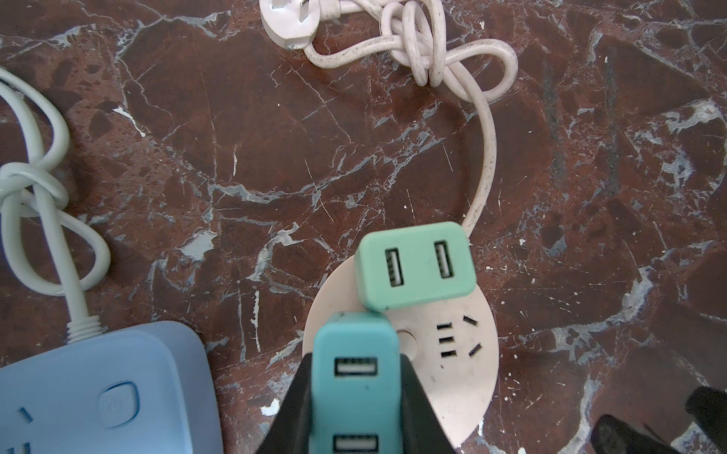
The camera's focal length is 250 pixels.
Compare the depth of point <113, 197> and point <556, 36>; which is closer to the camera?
Point <113, 197>

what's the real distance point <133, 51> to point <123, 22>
Approximately 2.2 cm

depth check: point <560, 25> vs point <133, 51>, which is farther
Point <560, 25>

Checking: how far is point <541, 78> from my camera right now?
Approximately 19.4 cm

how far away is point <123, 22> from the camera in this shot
Approximately 17.6 cm

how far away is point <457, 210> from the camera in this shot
Approximately 17.3 cm

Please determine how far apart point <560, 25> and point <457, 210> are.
Approximately 17.1 cm

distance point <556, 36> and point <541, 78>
Approximately 4.0 cm

